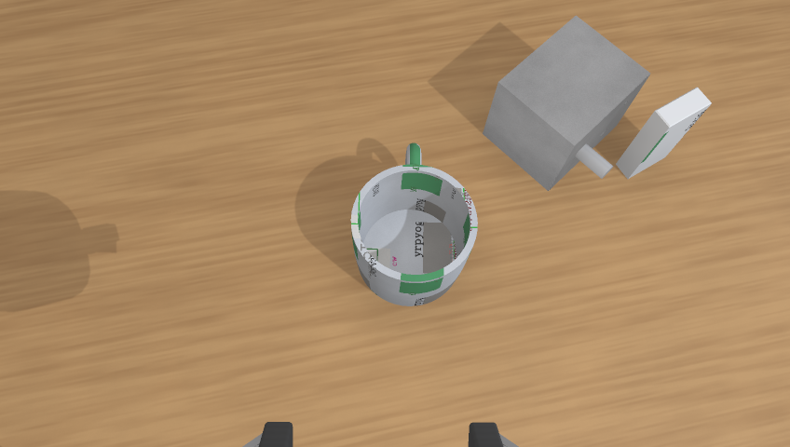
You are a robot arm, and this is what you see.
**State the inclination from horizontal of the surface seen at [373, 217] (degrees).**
86

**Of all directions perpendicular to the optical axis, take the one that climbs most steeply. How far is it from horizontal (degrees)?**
22

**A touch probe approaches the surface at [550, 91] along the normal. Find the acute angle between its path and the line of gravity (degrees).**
0

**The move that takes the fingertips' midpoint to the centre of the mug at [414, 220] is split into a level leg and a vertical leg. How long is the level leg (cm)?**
15

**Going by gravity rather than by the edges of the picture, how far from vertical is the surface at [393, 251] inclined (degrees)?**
90

